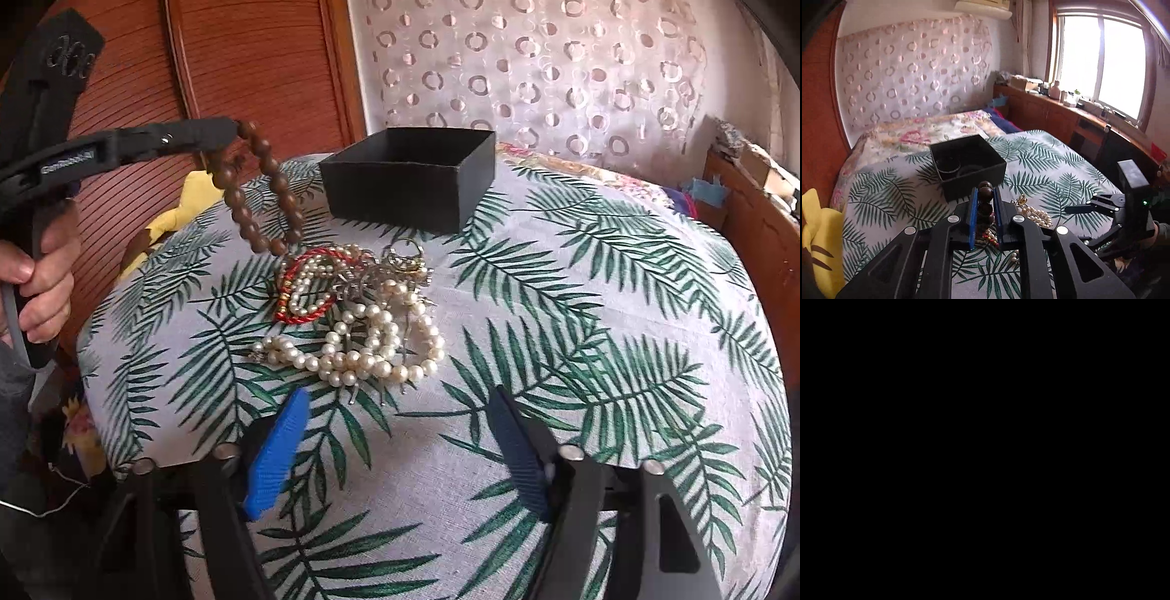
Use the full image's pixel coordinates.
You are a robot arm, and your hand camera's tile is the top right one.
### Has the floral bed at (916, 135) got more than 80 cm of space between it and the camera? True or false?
True.

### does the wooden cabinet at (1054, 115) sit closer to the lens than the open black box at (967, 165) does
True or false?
False.

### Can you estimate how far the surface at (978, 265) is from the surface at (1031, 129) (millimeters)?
1746 mm.

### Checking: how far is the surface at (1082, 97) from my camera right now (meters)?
1.362 m.

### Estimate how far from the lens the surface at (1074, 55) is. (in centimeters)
125.2 cm.

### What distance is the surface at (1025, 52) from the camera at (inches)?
66.6 in.

